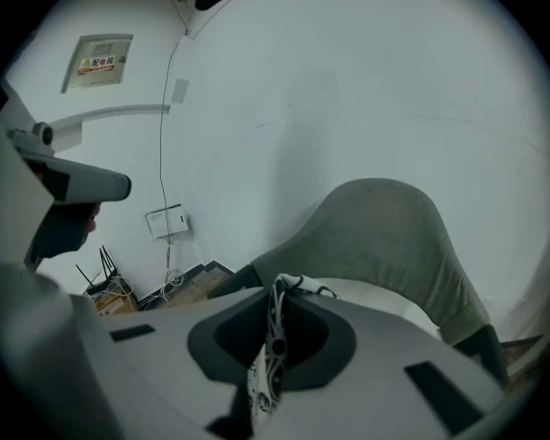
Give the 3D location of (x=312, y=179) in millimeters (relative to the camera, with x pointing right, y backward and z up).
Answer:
(130, -451, 140)

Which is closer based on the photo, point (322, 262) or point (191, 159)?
point (322, 262)

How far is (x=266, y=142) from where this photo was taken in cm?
50.1

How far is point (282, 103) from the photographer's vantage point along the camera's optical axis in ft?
1.34

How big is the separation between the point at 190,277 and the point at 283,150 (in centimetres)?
128.1

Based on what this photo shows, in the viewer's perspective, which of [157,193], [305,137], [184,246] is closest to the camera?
[305,137]

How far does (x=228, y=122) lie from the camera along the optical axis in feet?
1.89

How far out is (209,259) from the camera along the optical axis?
1154 millimetres

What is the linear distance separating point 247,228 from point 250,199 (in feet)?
0.57

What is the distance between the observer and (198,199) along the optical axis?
97.6 centimetres

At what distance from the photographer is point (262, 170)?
55.9 centimetres

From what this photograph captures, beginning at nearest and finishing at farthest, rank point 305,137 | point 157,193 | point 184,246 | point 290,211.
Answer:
point 305,137 → point 290,211 → point 157,193 → point 184,246

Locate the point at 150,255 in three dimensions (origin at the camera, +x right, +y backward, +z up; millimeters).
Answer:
(-966, -821, -273)

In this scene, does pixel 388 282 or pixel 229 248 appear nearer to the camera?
pixel 388 282

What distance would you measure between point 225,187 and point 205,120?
452 mm

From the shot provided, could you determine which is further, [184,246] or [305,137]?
[184,246]

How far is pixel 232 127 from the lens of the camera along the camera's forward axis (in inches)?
22.46

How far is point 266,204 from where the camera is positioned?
60.3cm

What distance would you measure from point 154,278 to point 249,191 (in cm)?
108.0

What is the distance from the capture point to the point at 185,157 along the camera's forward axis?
0.92 m

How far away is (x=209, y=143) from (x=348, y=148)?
74.9 centimetres

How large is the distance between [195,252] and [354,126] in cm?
137.4

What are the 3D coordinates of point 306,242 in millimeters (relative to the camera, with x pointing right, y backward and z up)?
(82, -345, -58)
